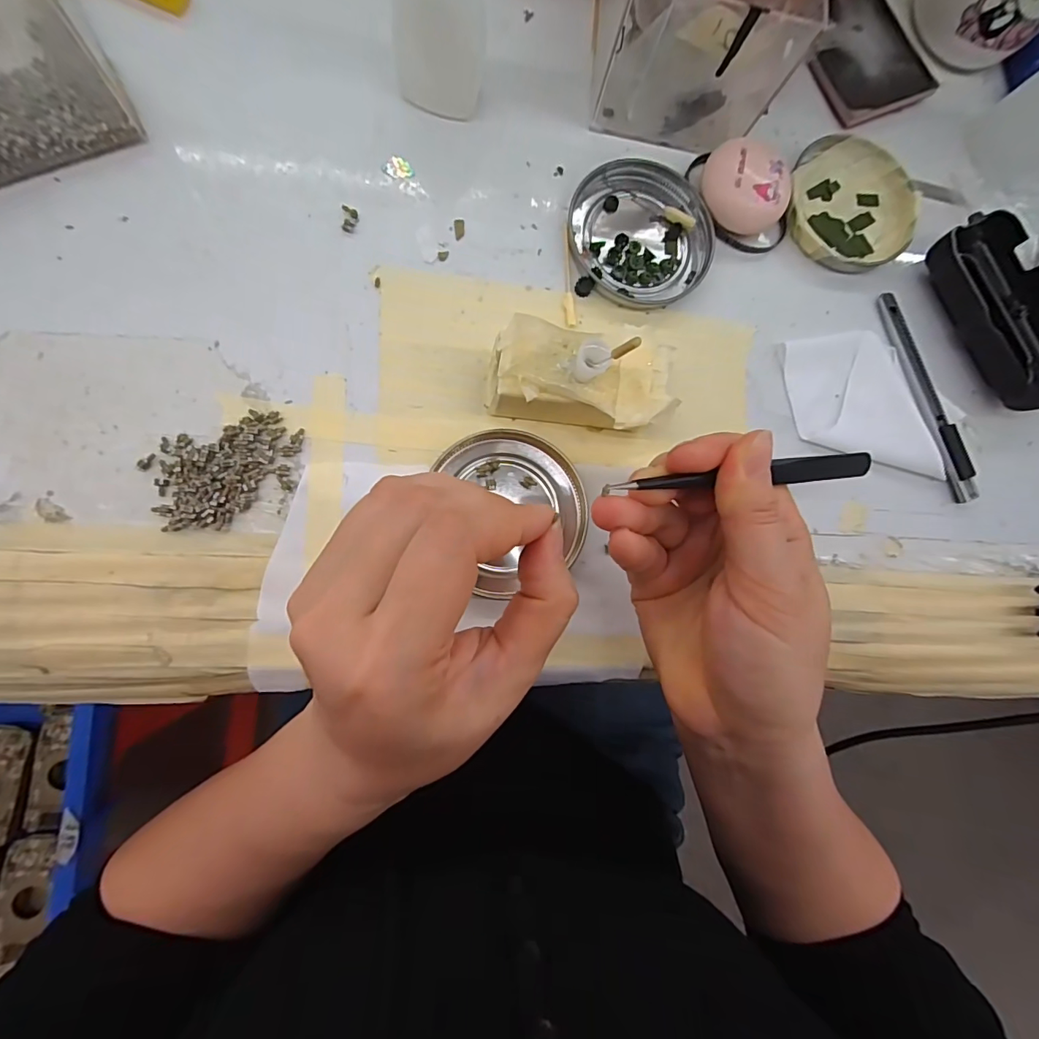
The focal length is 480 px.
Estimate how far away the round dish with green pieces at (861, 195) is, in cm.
27.9
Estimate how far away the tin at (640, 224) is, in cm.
26.0
